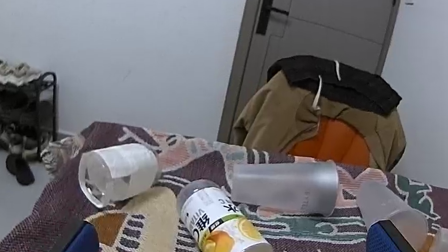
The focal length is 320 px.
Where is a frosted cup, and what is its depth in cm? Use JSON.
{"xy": [301, 186], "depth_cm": 44.1}
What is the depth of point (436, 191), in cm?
57.4
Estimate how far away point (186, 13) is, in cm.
162.8
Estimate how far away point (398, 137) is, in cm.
104.8
